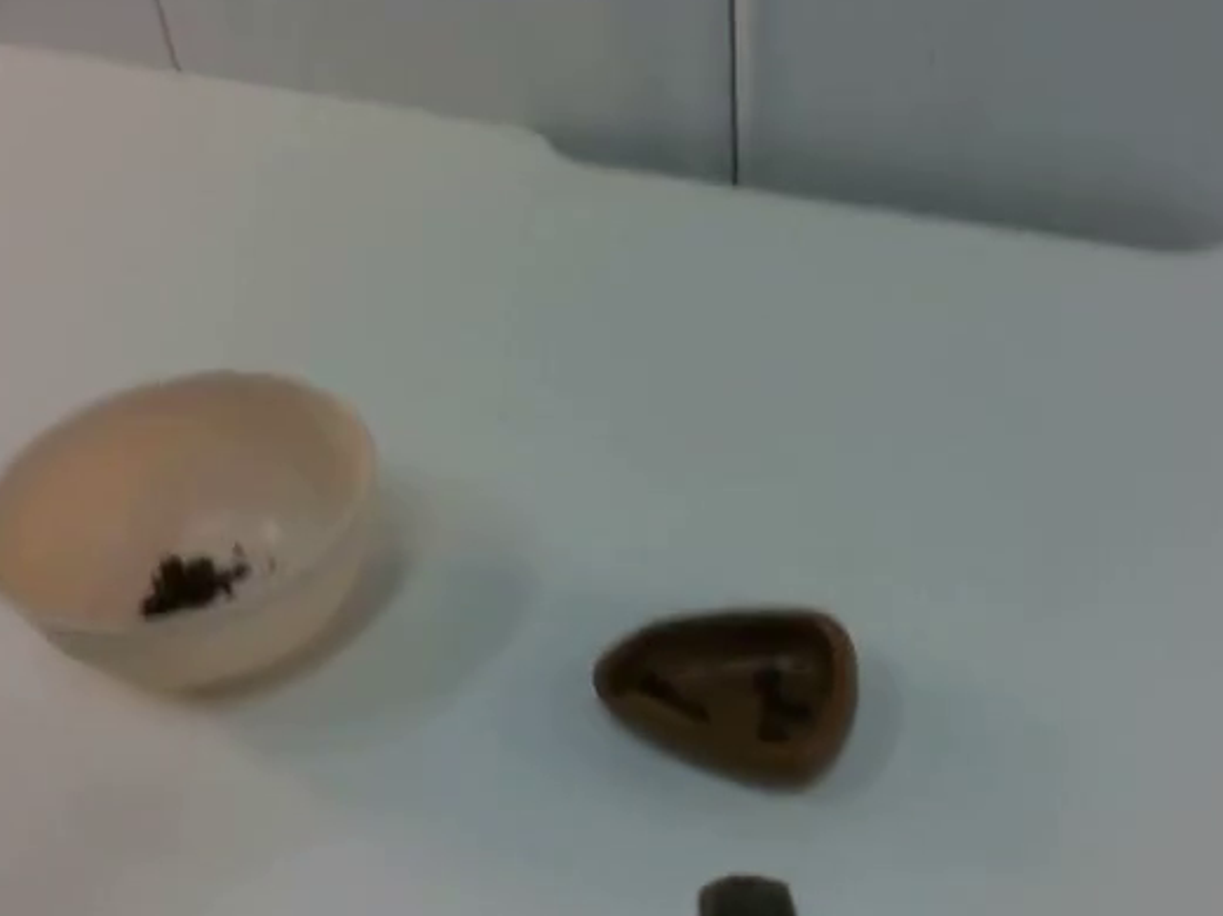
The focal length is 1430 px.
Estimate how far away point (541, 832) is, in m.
0.492
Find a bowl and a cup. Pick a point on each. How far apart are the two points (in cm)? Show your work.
Bowl: pixel (181, 524), depth ≈ 59.7 cm
Cup: pixel (731, 691), depth ≈ 52.6 cm
Difference across the image ≈ 23.3 cm
Depth difference = 59.7 - 52.6 = 7.1 cm
Total distance = √(difference across the image² + depth difference²) = √(23.3² + 7.1²) = 24.4 cm
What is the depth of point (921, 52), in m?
0.729
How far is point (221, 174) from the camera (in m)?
0.850
